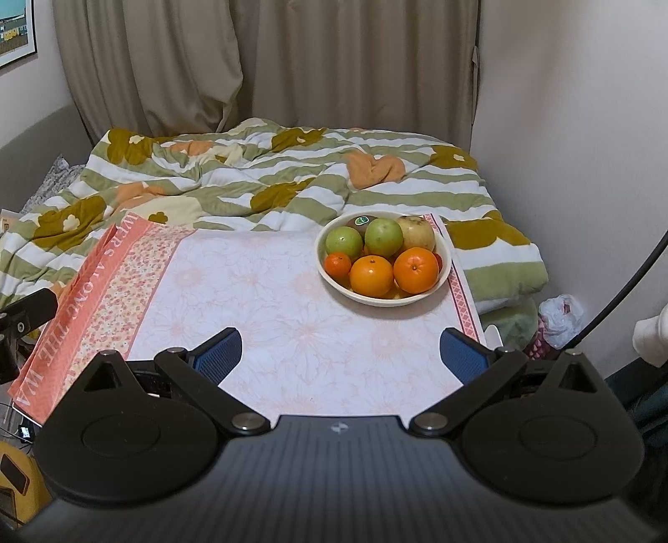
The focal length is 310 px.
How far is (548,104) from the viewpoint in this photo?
2.396ft

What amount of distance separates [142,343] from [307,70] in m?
1.39

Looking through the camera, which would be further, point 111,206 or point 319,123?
point 319,123

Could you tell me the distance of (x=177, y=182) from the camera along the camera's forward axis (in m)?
1.00

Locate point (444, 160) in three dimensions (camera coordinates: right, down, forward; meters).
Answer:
(0.413, -0.375, 1.119)

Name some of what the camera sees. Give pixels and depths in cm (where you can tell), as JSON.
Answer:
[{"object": "small tangerine", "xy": [337, 265], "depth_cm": 41.1}, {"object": "pink floral cloth", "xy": [266, 301], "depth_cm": 42.5}, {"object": "green sticker", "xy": [362, 222]}, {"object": "pale pear", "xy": [416, 232], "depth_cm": 43.6}, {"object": "cream bowl", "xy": [382, 297], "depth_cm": 41.1}, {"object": "white wall", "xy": [585, 125], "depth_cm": 59.1}]

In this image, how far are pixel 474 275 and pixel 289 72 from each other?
1.28m

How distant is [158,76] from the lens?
114.5cm

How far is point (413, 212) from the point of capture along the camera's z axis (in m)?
0.89

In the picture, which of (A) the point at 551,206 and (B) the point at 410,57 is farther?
(B) the point at 410,57

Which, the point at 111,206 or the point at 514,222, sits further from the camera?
the point at 514,222

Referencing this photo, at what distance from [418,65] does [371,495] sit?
63.73 inches

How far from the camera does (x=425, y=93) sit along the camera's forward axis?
1.38 m

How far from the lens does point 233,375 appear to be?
33.9cm

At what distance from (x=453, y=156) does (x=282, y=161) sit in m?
0.67

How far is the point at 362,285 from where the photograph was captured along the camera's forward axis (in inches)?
15.61

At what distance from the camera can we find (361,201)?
0.95 meters

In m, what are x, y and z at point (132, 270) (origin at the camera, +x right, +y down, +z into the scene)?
(-0.362, 0.023, 0.466)
